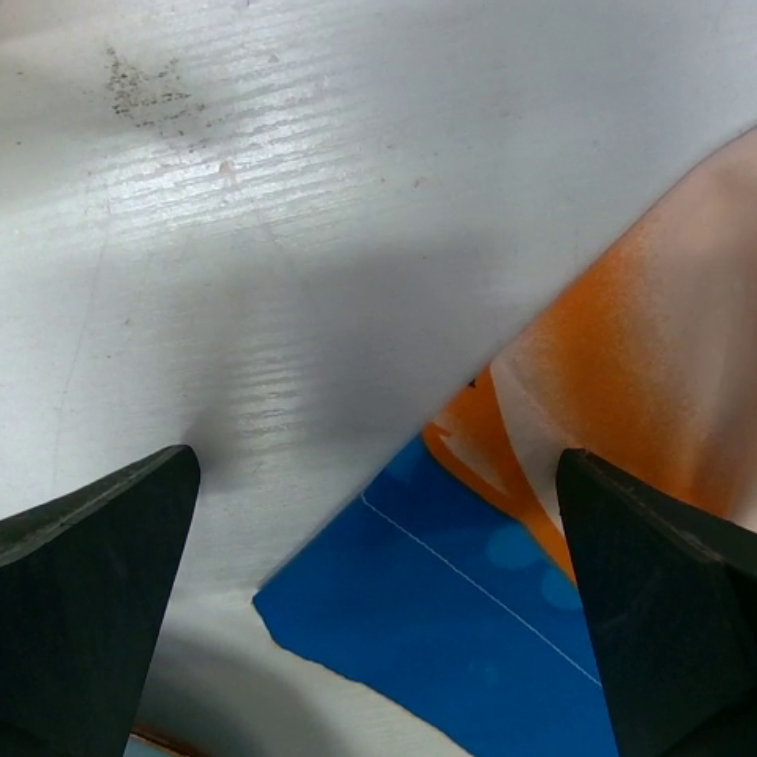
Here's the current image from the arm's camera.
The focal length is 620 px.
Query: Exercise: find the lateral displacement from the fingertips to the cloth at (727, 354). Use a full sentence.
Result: Measured left/right from the fingertips, the cloth at (727, 354) sits 0.077 metres to the right.
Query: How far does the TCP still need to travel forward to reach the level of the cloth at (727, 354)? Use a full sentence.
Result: Counting only the direction the gripper points, the cloth at (727, 354) is ahead of the jaw tips by 0.010 metres.
